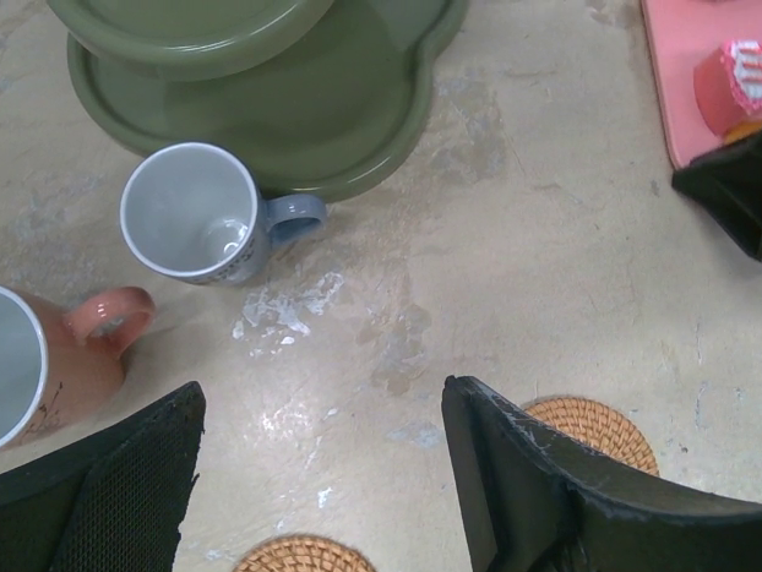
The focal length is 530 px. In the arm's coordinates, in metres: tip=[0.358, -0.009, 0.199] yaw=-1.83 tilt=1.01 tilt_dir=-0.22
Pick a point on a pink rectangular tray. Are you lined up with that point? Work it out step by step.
Pink rectangular tray: at (692, 25)
Where the gripper would land, going straight down: (363, 391)
Gap right in the picture ≈ 0.222 m
Gap up in the picture ≈ 0.242 m
Picture right, in the arm's axes = (cos(yaw), sin(yaw)) = (cos(-1.83), sin(-1.83)) = (-0.256, -0.967)
Picture up, in the arm's axes = (-sin(yaw), cos(yaw)) = (0.967, -0.256)
Move = gap right · picture right + gap up · picture up = 0.222 · (-0.256, -0.967) + 0.242 · (0.967, -0.256) = (0.177, -0.277) m
Goal = tip + move = (0.358, -0.009) + (0.177, -0.277) = (0.535, -0.286) m
Length of the move = √(0.177² + (-0.277)²) = 0.329 m
Lined up (within 0.02 m)? 0.329 ≥ 0.02, so no
